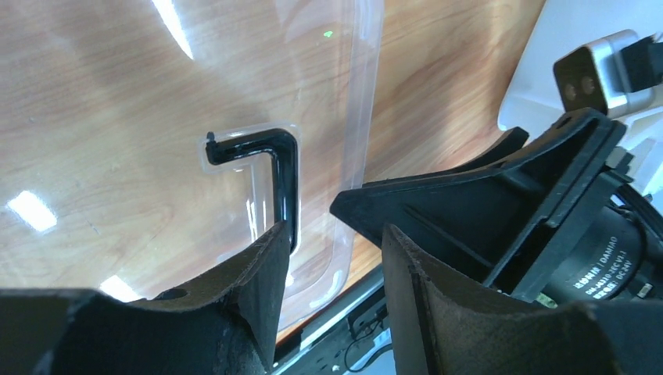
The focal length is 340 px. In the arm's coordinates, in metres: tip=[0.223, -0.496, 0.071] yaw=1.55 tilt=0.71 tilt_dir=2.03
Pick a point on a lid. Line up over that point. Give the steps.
Lid: at (139, 74)
Where the gripper would land: (294, 195)
Offset right in the image ~ -0.051 m
Offset up in the image ~ 0.063 m
Image right, in the arm's axes = (cos(yaw), sin(yaw)) = (cos(1.55), sin(1.55)) = (0.021, 1.000)
Image up, in the arm's axes = (-sin(yaw), cos(yaw)) = (-1.000, 0.021)
Move = offset right * image right + offset up * image up = -0.051 * (0.021, 1.000) + 0.063 * (-1.000, 0.021) = (-0.064, -0.050) m
Goal = tip + move = (0.223, -0.496) + (-0.064, -0.050) = (0.159, -0.546) m
Length of the move = sqrt((-0.064)**2 + (-0.050)**2) = 0.081 m
Lined up already (within 0.02 m)? 0.081 >= 0.02, so no
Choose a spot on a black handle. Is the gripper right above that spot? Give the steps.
Black handle: at (272, 141)
Where the gripper would land: (294, 195)
Offset right in the image ~ -0.011 m
Offset up in the image ~ 0.035 m
Image right, in the arm's axes = (cos(yaw), sin(yaw)) = (cos(1.55), sin(1.55)) = (0.021, 1.000)
Image up, in the arm's axes = (-sin(yaw), cos(yaw)) = (-1.000, 0.021)
Move = offset right * image right + offset up * image up = -0.011 * (0.021, 1.000) + 0.035 * (-1.000, 0.021) = (-0.035, -0.010) m
Goal = tip + move = (0.223, -0.496) + (-0.035, -0.010) = (0.188, -0.506) m
Length of the move = sqrt((-0.035)**2 + (-0.010)**2) = 0.036 m
Lined up (within 0.02 m)? 0.036 >= 0.02, so no
